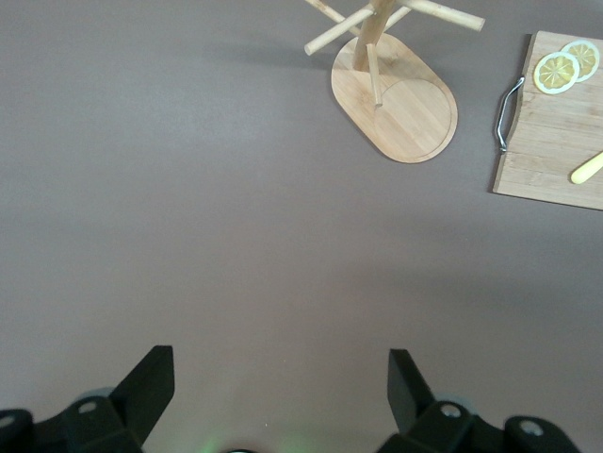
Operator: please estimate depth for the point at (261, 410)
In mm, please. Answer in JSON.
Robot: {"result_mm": 679}
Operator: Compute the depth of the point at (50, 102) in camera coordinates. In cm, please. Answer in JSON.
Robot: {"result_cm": 59.2}
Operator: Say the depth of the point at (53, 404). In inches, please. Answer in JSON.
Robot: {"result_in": 27.4}
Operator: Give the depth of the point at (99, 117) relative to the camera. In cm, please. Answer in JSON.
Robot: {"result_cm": 59.3}
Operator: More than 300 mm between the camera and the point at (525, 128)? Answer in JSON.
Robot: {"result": true}
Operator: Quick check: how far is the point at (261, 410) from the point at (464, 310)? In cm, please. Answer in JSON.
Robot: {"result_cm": 40.9}
